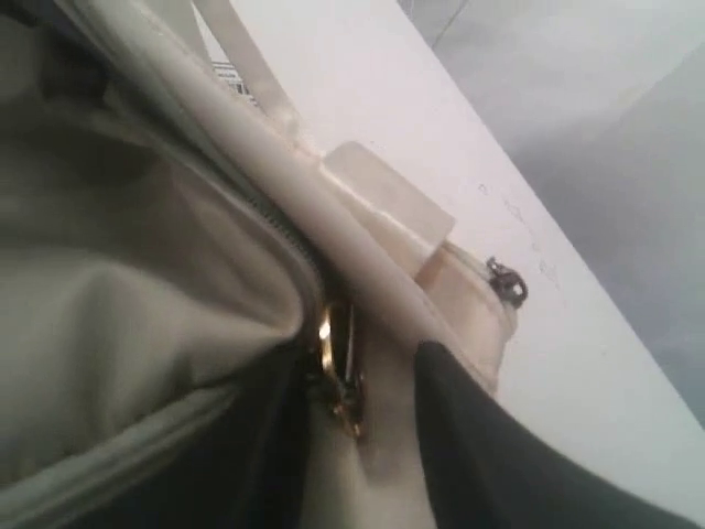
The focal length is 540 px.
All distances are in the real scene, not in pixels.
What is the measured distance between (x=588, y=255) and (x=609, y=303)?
77mm

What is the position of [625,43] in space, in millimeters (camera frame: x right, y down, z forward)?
(192, -139, 386)

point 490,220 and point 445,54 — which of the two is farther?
point 445,54

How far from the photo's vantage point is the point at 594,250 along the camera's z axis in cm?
46.1

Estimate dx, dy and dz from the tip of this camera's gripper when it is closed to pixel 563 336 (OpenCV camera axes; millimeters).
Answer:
(142, 31, 251)

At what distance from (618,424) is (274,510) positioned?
0.342 metres

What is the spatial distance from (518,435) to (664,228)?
1.287ft

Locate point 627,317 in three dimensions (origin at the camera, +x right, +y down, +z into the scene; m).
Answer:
(0.229, 0.064, 0.454)

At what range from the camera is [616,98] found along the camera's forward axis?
404 millimetres

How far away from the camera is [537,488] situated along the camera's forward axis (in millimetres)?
65

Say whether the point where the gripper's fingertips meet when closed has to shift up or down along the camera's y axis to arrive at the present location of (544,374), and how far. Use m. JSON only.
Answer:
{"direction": "down", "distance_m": 0.052}

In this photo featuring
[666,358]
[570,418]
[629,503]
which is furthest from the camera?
[666,358]

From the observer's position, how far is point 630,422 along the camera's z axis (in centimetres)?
36.2

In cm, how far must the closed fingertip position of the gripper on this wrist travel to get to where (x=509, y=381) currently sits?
24.7

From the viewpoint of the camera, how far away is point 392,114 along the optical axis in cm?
39.8

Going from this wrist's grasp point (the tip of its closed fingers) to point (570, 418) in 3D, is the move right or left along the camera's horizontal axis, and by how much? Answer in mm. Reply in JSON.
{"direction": "right", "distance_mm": 136}

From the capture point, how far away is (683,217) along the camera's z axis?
396 mm

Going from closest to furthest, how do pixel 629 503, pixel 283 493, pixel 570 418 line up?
pixel 629 503, pixel 283 493, pixel 570 418

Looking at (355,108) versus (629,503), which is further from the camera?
(355,108)

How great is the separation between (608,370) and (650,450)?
5.4 cm

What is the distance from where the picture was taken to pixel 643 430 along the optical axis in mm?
363

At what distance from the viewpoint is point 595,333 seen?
0.382 m

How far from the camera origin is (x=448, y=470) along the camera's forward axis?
0.279 feet

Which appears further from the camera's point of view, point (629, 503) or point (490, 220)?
point (490, 220)

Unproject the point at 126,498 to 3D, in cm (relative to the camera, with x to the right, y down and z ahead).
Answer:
(-2.8, 3.2, 6.7)

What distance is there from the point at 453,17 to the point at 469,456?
49.2cm

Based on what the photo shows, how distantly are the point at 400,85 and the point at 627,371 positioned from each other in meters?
0.261
